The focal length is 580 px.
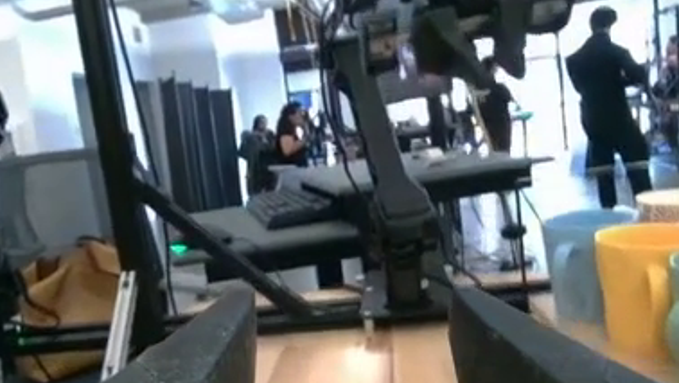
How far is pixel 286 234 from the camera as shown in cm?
113.6

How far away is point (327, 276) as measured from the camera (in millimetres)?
1114

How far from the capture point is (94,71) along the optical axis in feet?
2.41

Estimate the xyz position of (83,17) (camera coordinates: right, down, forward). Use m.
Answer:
(-0.322, -0.219, 0.719)

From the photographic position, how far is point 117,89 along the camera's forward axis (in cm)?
74.7

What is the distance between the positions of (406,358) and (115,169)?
0.44 m

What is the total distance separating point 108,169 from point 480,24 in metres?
0.51

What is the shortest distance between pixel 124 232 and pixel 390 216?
0.36 m

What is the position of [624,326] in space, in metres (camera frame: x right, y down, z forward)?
(0.239, 0.114, 0.501)

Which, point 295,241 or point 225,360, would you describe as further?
point 295,241

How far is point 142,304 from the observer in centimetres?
78.5

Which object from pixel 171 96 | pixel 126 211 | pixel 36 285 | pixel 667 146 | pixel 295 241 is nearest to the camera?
pixel 126 211

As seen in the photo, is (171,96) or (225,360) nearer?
(225,360)

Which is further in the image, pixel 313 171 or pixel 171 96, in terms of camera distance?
pixel 171 96

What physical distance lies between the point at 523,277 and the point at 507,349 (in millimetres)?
777

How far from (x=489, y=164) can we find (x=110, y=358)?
777 mm

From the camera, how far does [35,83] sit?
15.809 ft

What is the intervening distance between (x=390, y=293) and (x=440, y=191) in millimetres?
399

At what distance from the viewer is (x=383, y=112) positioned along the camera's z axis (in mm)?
801

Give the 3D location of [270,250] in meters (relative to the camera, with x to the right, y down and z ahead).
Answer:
(-0.129, 0.110, 1.071)

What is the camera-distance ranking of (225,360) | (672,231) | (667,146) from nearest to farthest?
(225,360) < (672,231) < (667,146)

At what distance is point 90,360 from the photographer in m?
0.79

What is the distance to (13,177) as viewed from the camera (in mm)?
1601
